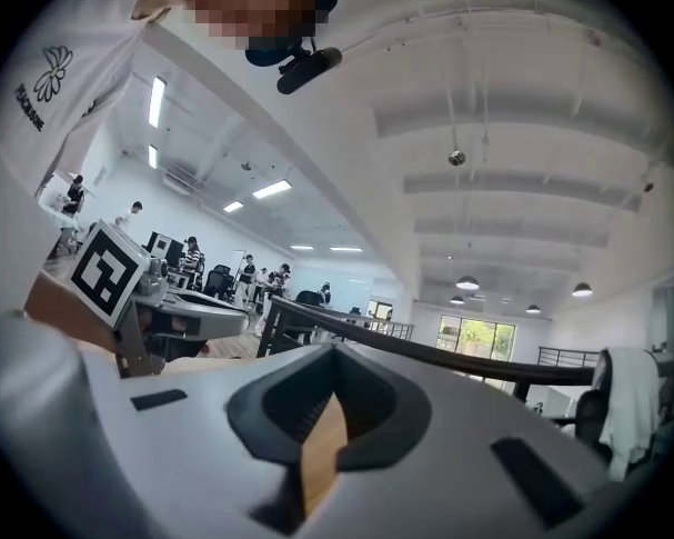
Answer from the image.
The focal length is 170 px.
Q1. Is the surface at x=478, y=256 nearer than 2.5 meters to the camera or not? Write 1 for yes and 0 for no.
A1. 0

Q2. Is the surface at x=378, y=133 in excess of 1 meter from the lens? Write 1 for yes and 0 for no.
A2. 1

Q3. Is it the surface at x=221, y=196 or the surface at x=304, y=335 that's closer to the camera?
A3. surface at x=304, y=335

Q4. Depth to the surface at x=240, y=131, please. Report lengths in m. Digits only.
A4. 2.47

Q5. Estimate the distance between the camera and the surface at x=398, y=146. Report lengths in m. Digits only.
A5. 2.21

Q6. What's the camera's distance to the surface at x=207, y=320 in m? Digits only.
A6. 0.13

